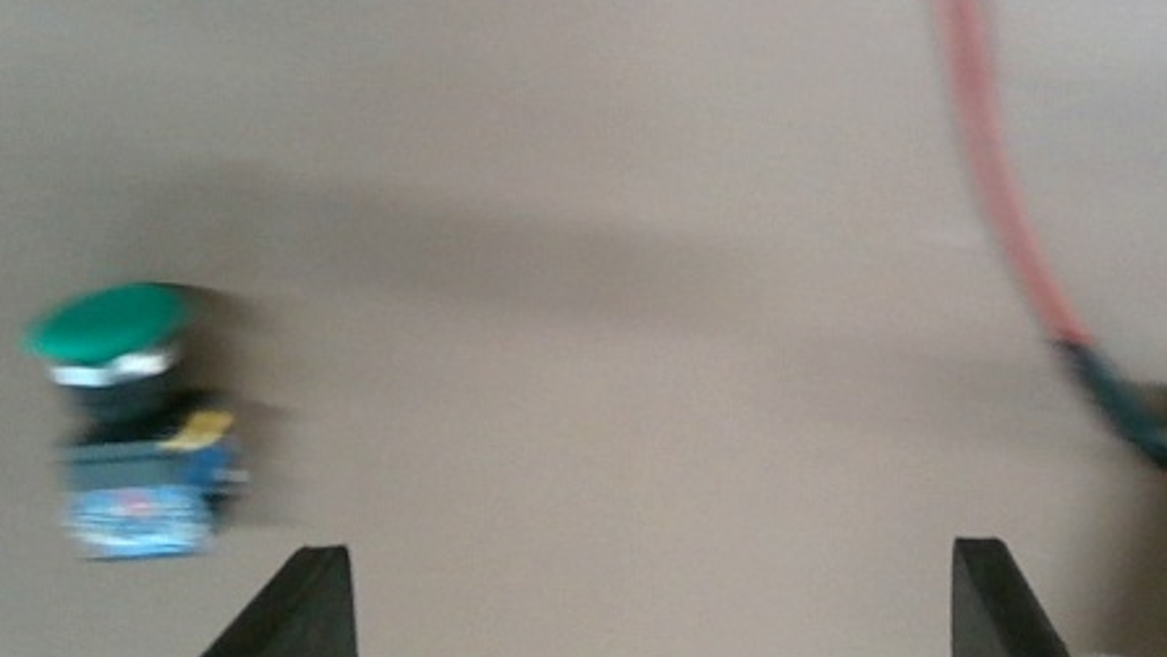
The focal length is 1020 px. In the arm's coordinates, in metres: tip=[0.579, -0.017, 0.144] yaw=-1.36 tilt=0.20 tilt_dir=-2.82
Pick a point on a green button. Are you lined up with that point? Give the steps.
Green button: pixel (105, 325)
Where the gripper would land: (676, 244)
Gap right in the image ~ -0.164 m
Gap up in the image ~ -0.012 m
Image right, in the arm's axes = (cos(yaw), sin(yaw)) = (cos(-1.36), sin(-1.36)) = (0.209, -0.978)
Image up, in the arm's axes = (-sin(yaw), cos(yaw)) = (0.978, 0.209)
Move = gap right * image right + gap up * image up = -0.164 * (0.209, -0.978) + (-0.012) * (0.978, 0.209) = (-0.046, 0.158) m
New position = tip + move = (0.579, -0.017) + (-0.046, 0.158) = (0.533, 0.141) m
Distance to move = sqrt((-0.046)**2 + 0.158**2) = 0.165 m
Lined up (within 0.02 m)? 0.165 >= 0.02, so no
